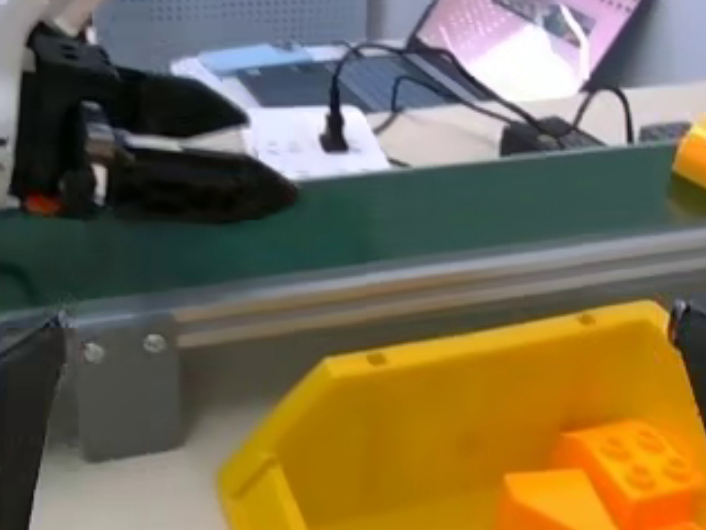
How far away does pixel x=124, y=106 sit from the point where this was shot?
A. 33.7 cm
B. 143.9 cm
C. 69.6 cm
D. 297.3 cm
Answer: A
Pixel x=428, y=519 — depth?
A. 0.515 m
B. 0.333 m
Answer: B
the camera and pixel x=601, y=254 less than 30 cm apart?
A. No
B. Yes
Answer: A
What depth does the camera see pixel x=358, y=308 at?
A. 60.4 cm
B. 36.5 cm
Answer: B
